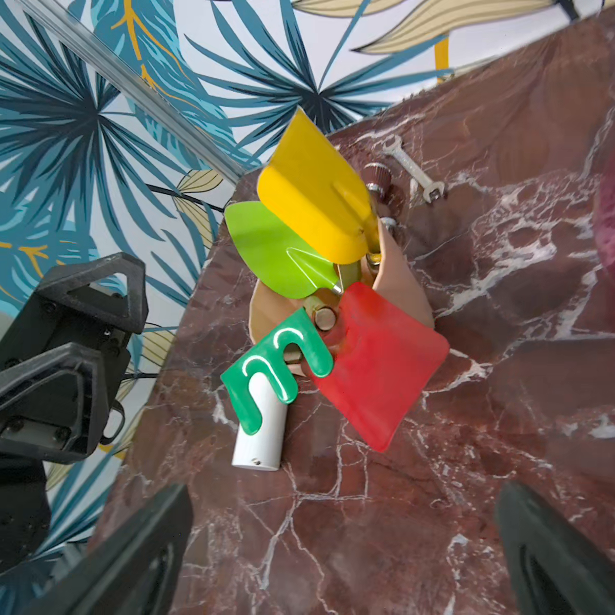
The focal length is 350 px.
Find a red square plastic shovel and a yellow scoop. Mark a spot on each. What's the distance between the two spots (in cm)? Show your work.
Red square plastic shovel: at (390, 353), depth: about 20.0 cm
Yellow scoop: at (311, 188), depth: about 20.1 cm
Gap in the image plane: about 10.0 cm
Depth gap = 20.1 - 20.0 = 0.1 cm
Distance = sqrt(gap in the image plane^2 + depth gap^2) = sqrt(10.0^2 + 0.1^2) = 10.0 cm
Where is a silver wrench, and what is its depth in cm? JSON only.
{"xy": [434, 188], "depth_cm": 39.2}
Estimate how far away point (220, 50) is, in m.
0.560
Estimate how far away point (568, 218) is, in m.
0.292
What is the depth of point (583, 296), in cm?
26.2
